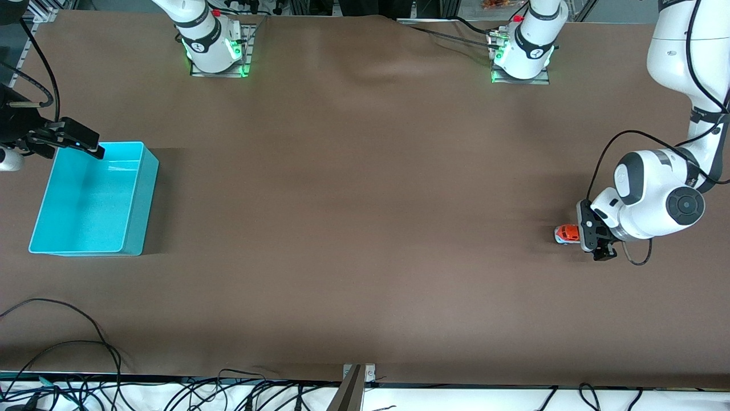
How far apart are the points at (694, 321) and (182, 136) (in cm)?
157.8
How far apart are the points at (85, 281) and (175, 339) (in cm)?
31.6
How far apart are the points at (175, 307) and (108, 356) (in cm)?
20.2
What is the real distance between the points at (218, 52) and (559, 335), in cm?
131.6
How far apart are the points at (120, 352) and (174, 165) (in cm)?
53.9
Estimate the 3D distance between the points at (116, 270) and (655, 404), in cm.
148.0
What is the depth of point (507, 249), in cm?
106.2
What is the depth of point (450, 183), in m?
1.128
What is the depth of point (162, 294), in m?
1.027
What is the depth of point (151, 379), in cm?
97.3
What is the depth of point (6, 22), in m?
0.435
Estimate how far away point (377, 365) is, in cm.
96.4
